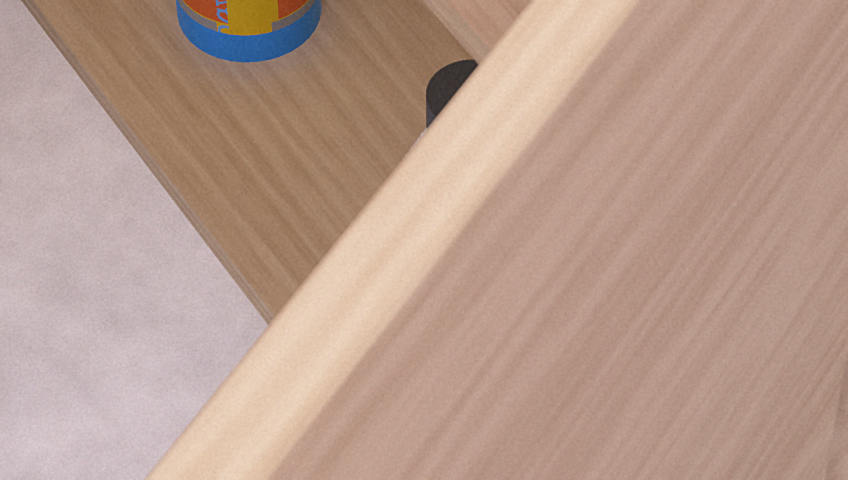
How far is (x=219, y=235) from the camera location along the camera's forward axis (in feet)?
3.59

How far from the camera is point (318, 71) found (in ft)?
3.76

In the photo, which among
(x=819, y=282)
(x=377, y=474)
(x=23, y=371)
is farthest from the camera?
(x=23, y=371)

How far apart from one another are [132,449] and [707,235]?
1.725 feet

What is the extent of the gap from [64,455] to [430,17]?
235 millimetres

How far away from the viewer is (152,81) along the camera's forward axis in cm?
114.3

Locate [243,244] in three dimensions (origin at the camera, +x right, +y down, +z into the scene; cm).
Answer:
(-6.5, 0.2, 109.2)

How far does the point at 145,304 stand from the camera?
1.09m

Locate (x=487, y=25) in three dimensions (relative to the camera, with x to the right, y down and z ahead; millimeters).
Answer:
(17, -57, 807)

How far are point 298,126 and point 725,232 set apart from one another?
0.58 meters

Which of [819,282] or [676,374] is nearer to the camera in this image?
[676,374]

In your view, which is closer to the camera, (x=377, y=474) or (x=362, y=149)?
(x=377, y=474)

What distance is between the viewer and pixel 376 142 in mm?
1123

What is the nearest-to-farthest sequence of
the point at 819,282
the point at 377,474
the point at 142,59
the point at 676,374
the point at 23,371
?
the point at 377,474 → the point at 676,374 → the point at 819,282 → the point at 23,371 → the point at 142,59

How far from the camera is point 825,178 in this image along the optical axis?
2.015ft

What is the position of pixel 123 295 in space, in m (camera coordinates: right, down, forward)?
(-0.108, 0.020, 1.092)

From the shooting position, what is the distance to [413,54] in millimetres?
1152

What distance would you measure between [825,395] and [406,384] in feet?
0.94

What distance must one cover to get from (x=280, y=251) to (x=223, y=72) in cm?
9.1

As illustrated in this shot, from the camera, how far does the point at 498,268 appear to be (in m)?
0.45

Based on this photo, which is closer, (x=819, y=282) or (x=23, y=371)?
(x=819, y=282)

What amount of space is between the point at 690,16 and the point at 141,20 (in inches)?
27.41

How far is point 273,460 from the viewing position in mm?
404
